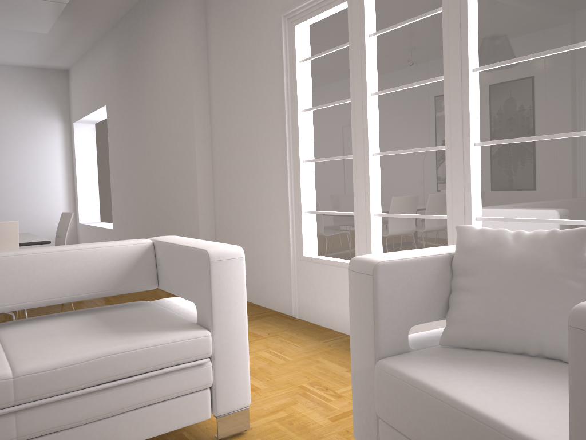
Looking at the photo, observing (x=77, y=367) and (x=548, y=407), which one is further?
(x=77, y=367)

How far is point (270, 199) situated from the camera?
4475 millimetres

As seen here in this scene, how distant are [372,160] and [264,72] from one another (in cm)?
152

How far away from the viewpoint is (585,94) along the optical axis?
232 cm

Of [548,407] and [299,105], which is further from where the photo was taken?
[299,105]

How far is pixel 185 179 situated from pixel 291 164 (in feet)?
5.95

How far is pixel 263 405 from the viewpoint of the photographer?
258cm

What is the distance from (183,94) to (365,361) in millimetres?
4262

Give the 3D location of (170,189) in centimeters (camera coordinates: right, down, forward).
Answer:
(-142, -23, 590)

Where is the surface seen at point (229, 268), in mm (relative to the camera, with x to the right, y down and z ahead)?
(-278, 257, 2208)

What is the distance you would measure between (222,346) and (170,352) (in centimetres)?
24

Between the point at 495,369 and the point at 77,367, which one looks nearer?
the point at 495,369

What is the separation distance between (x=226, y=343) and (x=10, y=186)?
28.7ft

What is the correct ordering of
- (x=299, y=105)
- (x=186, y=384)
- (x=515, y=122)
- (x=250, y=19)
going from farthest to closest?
(x=250, y=19) → (x=299, y=105) → (x=515, y=122) → (x=186, y=384)

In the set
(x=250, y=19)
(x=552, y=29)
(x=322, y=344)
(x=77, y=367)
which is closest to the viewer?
(x=77, y=367)

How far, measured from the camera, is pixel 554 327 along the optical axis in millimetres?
1660

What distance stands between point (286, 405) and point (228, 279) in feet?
2.67

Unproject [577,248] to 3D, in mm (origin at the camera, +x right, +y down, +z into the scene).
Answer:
(961, 134, 1716)

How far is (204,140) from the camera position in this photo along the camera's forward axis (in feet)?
17.5

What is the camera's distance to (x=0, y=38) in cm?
770

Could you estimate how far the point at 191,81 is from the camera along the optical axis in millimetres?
5257

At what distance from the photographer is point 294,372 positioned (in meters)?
3.02

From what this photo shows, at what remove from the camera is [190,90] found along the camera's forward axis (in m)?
5.29
